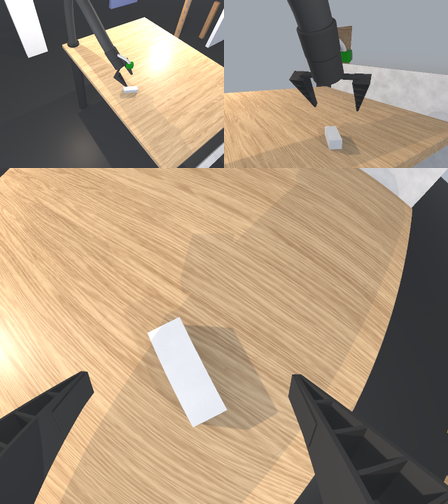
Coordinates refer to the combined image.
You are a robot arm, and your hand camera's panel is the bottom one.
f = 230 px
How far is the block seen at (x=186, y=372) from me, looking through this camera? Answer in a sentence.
That's 17.5 cm.
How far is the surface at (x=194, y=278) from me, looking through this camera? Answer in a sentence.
That's 21.9 cm.
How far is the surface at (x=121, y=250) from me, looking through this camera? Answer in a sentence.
That's 22.4 cm.
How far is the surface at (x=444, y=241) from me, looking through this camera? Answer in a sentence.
That's 139.2 cm.
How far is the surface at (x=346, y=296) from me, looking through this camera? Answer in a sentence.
That's 22.4 cm.
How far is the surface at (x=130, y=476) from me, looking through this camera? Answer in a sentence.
That's 17.1 cm.
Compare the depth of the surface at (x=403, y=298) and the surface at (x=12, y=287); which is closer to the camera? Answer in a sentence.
The surface at (x=12, y=287) is nearer.
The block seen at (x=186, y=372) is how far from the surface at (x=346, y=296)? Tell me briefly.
Around 18.5 cm, point to point.
